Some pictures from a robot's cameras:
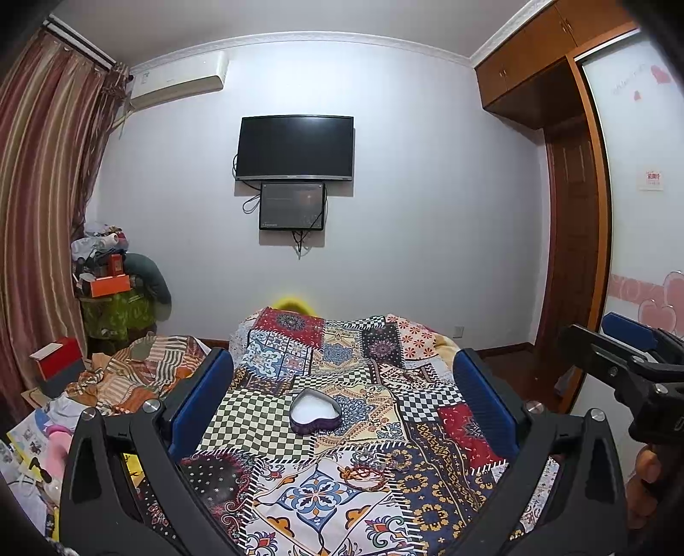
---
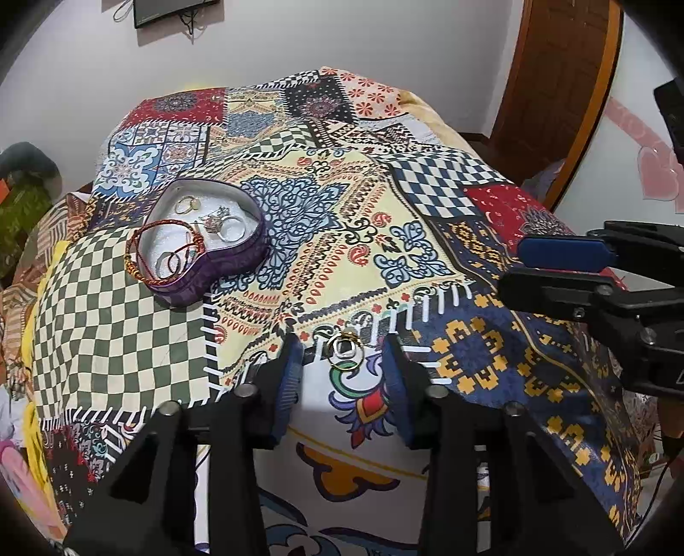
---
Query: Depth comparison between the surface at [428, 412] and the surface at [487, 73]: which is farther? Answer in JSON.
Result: {"answer": "surface at [487, 73]"}
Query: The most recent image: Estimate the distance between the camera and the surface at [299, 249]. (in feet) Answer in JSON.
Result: {"answer_ft": 0.6}
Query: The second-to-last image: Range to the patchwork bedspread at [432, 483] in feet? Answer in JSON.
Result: {"answer_ft": 0.8}
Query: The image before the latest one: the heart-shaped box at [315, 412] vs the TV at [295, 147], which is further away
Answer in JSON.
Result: {"answer": "TV"}
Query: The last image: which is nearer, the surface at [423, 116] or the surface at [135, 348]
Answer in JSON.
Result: {"answer": "surface at [135, 348]"}
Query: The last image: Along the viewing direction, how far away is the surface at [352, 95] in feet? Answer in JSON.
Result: {"answer_ft": 1.7}
